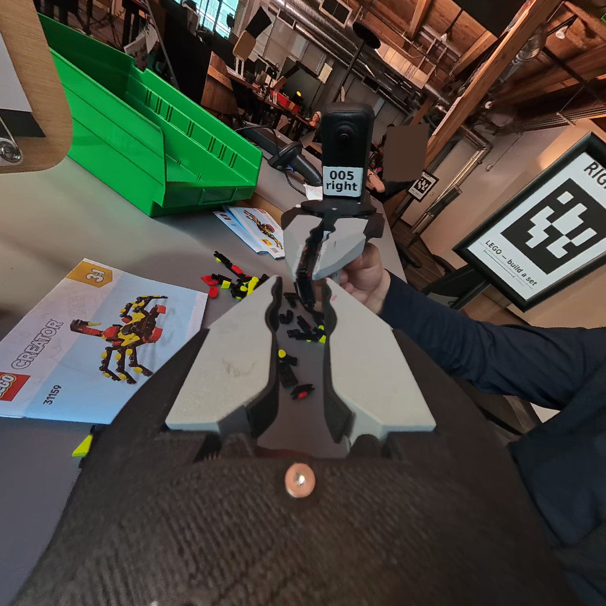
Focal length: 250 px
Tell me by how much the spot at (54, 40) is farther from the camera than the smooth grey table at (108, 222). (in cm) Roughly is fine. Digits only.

8

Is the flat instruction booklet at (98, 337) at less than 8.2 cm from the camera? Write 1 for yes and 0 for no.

0

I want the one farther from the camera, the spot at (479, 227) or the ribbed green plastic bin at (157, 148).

spot at (479, 227)

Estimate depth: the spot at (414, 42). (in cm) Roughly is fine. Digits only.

479

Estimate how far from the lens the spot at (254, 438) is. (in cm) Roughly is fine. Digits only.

7

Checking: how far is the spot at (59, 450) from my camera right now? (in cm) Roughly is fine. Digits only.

13

